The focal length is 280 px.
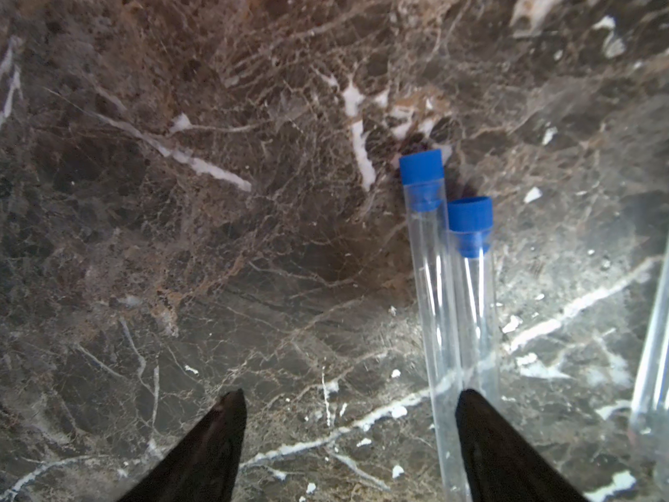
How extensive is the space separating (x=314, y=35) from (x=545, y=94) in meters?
0.087

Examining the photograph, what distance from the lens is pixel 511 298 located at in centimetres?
11.4

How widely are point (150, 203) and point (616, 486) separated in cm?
25.3

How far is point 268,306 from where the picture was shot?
14.5 cm

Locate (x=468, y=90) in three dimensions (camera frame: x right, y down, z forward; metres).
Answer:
(0.049, -0.055, 0.100)

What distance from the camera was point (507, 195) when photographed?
105 millimetres

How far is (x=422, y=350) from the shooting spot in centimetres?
13.0

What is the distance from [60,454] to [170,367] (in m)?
0.141

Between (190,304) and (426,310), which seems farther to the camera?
(190,304)

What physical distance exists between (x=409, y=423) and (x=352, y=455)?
0.039 meters

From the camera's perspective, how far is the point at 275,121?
0.120m

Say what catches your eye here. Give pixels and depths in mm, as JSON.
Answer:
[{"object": "dark marble table", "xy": [126, 217], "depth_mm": 153}]

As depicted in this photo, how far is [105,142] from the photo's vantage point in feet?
0.472

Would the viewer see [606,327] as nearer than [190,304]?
Yes

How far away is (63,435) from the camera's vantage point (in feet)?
0.708

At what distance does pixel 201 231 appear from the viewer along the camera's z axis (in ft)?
0.470

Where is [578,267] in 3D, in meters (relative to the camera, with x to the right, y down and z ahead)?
(0.095, 0.006, 0.105)

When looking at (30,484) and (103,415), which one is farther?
(30,484)
